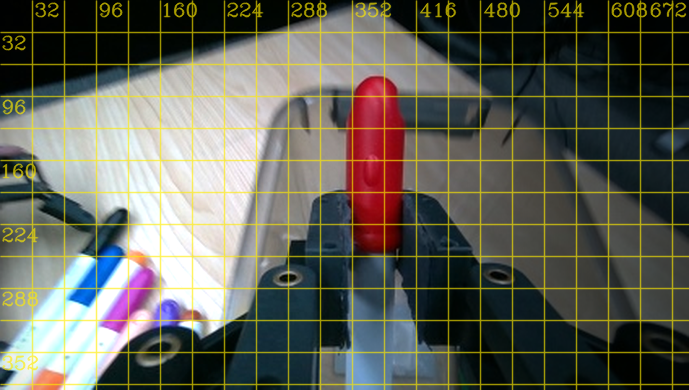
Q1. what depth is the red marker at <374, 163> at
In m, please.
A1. Somewhere near 0.096 m.

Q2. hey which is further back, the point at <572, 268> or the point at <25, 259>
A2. The point at <25, 259> is further away.

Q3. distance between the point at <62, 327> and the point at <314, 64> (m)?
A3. It's about 0.360 m.

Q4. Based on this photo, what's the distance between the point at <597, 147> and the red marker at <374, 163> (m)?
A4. I get 1.499 m.

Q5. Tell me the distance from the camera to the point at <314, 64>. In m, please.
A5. Around 0.441 m.

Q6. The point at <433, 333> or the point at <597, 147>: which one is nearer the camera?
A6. The point at <433, 333> is closer to the camera.

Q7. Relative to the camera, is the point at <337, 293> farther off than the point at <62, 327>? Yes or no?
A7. No

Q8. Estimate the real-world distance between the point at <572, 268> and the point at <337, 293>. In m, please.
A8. I'd say 0.154 m.

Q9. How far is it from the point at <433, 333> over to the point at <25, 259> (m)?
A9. Roughly 0.343 m.

